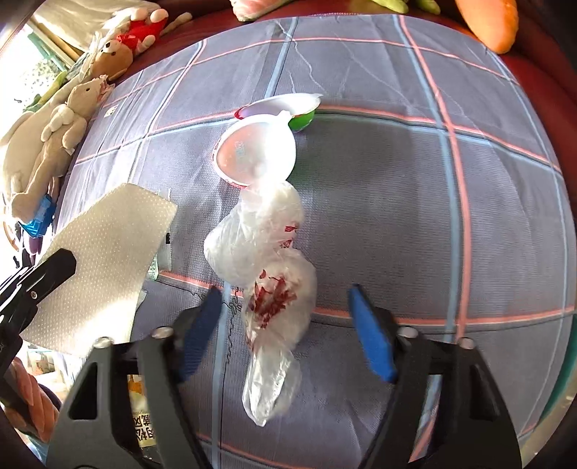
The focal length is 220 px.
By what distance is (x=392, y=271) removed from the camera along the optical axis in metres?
0.133

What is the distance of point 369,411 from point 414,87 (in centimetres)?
28.6

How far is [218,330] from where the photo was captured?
5.95 inches

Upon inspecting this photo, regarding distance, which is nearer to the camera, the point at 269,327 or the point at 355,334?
the point at 269,327

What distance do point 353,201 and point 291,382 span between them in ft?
0.408

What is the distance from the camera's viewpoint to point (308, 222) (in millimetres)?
154

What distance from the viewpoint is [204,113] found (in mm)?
211

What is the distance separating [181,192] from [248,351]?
0.150 meters

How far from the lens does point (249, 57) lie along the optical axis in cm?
22.4

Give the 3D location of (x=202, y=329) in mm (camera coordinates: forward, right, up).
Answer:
(84, -35, -41)

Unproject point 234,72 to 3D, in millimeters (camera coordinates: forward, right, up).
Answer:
(222, -64, 202)

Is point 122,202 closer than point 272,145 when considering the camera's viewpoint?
Yes

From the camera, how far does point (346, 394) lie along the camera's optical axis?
0.392ft

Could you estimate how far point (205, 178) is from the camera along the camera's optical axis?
0.185m

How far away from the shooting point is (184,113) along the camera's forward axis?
22.3cm

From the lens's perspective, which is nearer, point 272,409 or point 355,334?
point 272,409

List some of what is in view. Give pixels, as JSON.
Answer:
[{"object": "crumpled clear plastic bag", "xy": [267, 267]}]

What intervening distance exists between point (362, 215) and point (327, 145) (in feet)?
0.207
